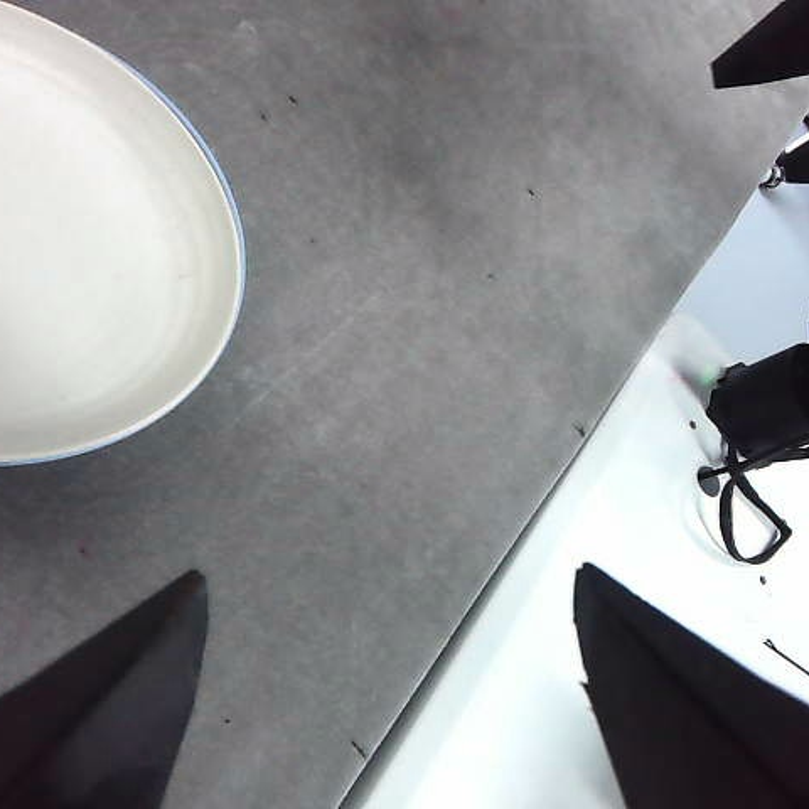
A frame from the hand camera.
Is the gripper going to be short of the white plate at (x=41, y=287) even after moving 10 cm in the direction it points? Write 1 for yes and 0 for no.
1
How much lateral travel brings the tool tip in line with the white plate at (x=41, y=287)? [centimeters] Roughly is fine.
left 14
